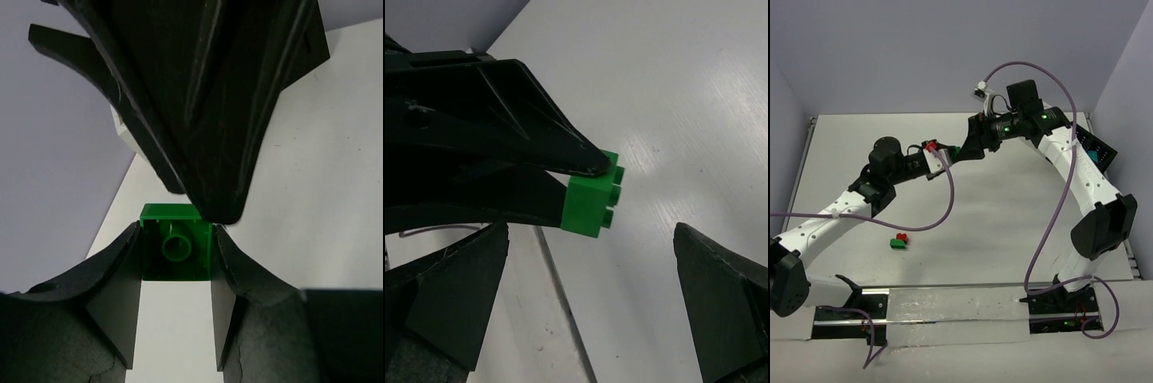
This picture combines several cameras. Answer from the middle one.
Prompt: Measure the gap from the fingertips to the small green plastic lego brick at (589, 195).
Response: 0.019 metres

